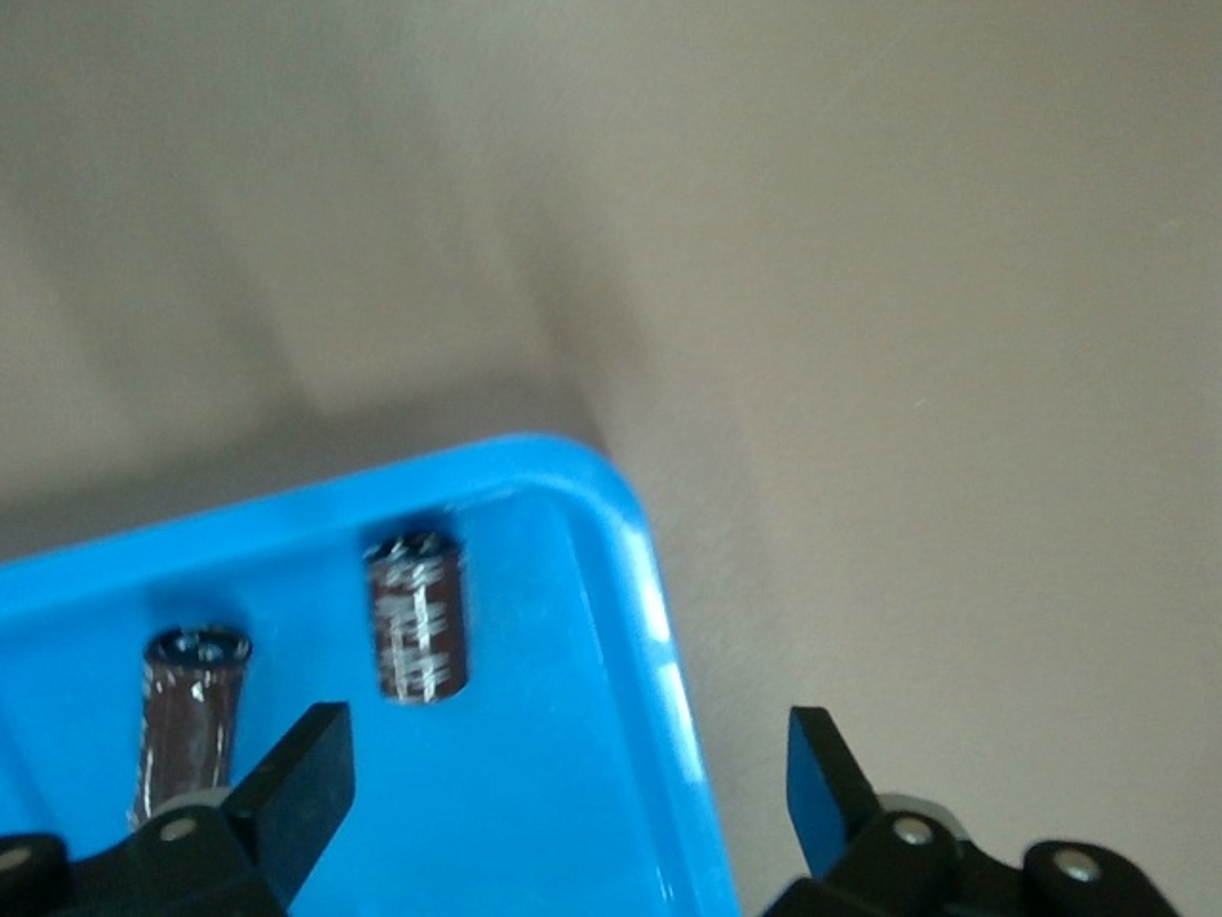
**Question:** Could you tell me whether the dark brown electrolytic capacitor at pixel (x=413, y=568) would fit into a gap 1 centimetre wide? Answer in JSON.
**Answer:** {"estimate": false}

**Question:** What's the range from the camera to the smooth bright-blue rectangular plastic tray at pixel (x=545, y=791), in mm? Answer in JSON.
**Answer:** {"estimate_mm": 269}

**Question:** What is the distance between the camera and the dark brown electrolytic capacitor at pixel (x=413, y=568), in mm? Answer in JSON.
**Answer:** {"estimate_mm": 211}

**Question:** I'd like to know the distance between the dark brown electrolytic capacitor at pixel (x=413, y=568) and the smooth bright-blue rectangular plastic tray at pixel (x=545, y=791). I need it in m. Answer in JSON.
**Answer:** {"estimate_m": 0.112}

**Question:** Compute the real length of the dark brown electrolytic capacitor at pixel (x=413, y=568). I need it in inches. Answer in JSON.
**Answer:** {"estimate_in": 2.0}

